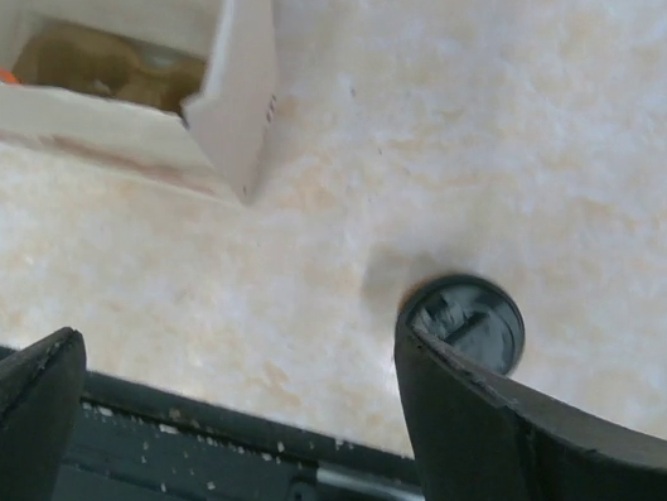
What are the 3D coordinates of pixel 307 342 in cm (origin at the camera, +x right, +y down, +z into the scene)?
(-2.5, 8.3, 49.6)

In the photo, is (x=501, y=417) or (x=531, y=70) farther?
(x=531, y=70)

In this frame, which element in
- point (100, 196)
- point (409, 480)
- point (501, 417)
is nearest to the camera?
point (501, 417)

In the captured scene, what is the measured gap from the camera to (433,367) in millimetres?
123

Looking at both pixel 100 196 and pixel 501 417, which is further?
pixel 100 196

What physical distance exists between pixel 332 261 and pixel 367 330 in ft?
0.226

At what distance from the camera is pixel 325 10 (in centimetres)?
47.2

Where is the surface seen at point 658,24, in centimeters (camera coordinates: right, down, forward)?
(26.3, -18.5, 48.7)

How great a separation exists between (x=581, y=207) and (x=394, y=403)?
234mm

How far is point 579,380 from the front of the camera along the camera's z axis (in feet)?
1.673

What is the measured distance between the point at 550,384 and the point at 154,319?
359mm

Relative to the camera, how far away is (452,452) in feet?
0.364

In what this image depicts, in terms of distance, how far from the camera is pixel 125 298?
0.484m

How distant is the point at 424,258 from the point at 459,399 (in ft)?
1.282

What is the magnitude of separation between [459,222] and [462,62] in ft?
0.444

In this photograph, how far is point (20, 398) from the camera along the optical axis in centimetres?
9.6

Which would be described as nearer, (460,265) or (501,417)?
(501,417)

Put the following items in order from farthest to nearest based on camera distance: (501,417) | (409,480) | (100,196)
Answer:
(409,480), (100,196), (501,417)

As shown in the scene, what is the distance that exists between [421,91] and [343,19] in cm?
9.1

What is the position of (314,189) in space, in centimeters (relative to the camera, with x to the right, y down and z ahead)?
(-1.8, -5.3, 48.5)

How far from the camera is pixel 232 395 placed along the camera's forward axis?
0.497 metres

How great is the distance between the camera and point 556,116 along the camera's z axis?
48.9 centimetres

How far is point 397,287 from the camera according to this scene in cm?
49.5
